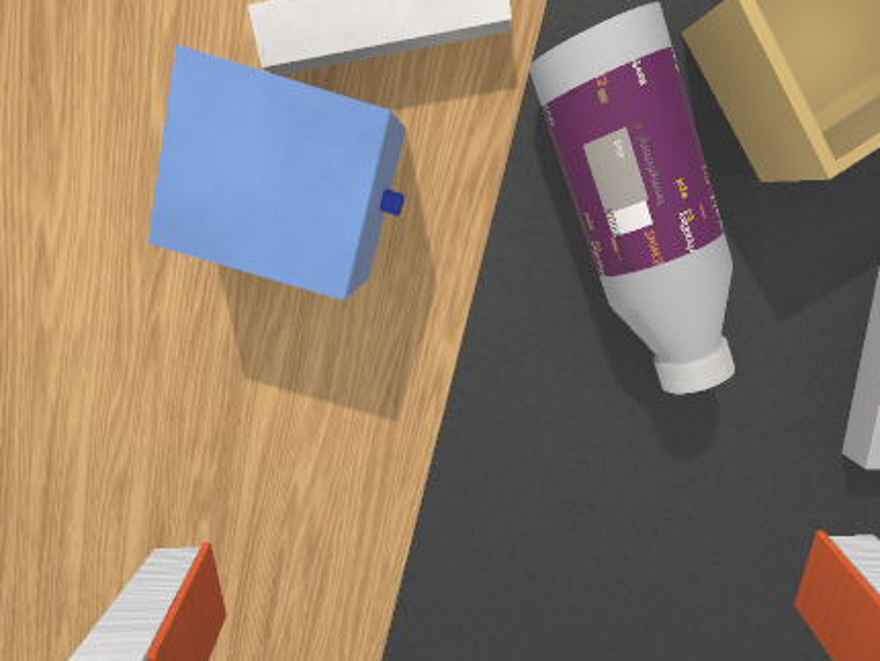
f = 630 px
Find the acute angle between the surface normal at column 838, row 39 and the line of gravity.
0 degrees
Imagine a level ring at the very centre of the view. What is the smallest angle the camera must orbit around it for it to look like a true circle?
12 degrees
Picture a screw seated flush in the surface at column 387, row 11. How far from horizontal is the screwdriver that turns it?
90 degrees
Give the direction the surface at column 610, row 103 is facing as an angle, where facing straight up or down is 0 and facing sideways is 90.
15 degrees
